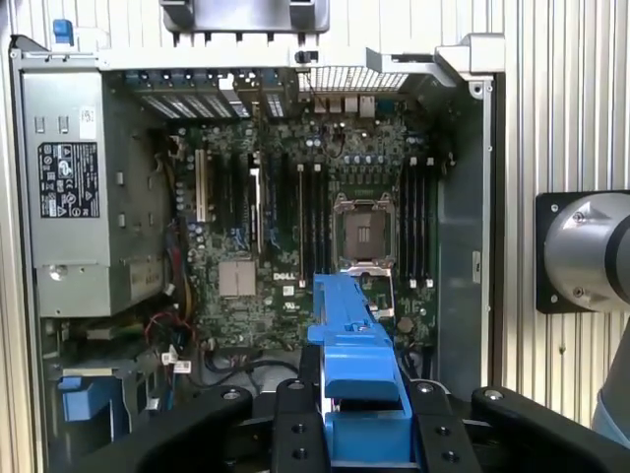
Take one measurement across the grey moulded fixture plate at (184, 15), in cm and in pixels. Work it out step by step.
Actual size ≈ 20.4 cm
Edges: (164, 16), (329, 16)
Apparent size = 329 - 164 = 165 px
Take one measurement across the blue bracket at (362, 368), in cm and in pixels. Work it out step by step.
Actual size ≈ 2.2 cm
Edges: (324, 376), (397, 362)
Apparent size = √((397 - 324)² + (376 - 362)²) = 74 px
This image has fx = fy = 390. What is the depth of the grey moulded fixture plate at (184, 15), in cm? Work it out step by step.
Distance = focal length · actual size / apparent size = 390 · 20.4 / 165 = 48.2 cm
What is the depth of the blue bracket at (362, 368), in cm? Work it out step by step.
Distance = focal length · actual size / apparent size = 390 · 2.2 / 74 = 11.6 cm
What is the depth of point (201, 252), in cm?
48.9
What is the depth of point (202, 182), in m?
0.47
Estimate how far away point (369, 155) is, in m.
0.48
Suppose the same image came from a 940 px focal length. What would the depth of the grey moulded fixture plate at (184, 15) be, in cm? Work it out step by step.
Distance = focal length · actual size / apparent size = 940 · 20.4 / 165 = 116.2 cm
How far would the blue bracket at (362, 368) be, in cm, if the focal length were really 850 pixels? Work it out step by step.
Distance = focal length · actual size / apparent size = 850 · 2.2 / 74 = 25.3 cm
